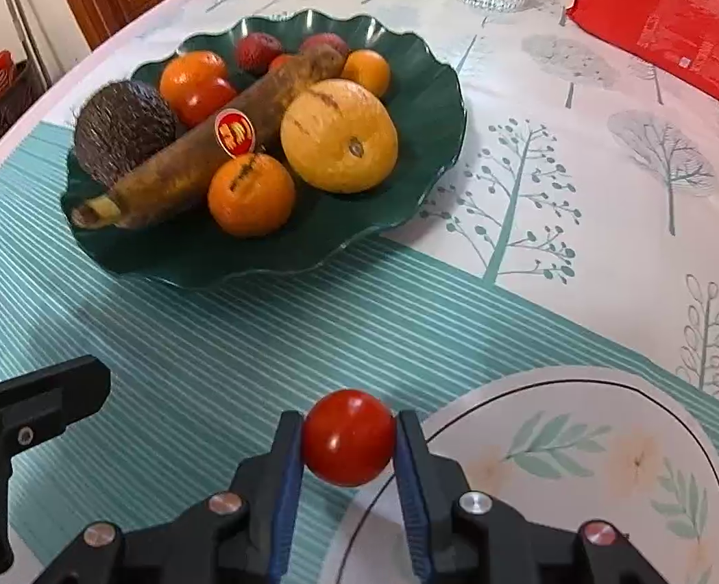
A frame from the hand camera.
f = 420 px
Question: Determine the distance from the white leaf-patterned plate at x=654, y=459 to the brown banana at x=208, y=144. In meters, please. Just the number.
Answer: 0.253

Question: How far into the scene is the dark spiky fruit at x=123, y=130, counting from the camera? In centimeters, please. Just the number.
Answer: 17.8

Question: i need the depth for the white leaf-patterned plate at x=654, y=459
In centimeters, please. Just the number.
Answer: 14.2

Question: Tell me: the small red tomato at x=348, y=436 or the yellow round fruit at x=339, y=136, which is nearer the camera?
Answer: small red tomato

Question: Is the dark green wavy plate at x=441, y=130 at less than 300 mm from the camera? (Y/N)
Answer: Y

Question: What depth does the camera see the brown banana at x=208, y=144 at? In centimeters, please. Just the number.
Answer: 18.3

